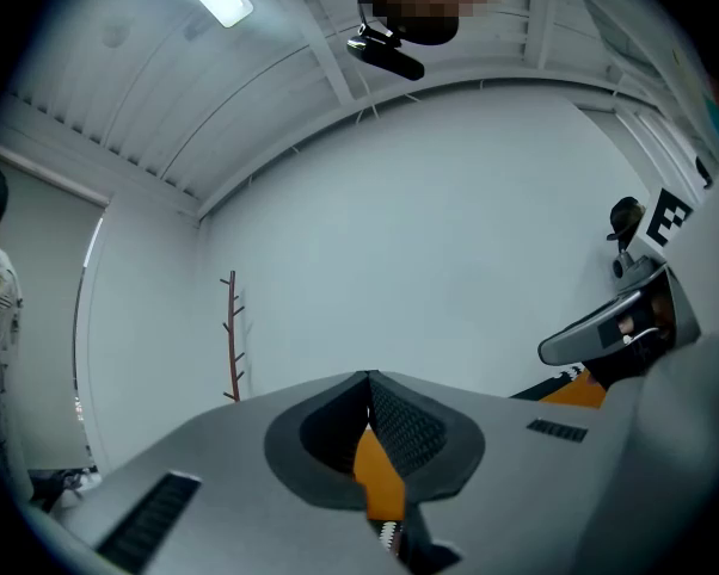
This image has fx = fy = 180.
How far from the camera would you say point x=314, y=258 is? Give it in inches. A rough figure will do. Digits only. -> 43
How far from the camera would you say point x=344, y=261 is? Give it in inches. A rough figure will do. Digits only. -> 40
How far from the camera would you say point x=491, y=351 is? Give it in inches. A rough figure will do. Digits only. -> 27
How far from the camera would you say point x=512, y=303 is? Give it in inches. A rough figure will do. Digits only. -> 27
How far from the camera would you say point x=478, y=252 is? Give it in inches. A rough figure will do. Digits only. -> 31
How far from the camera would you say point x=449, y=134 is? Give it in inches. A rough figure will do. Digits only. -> 37
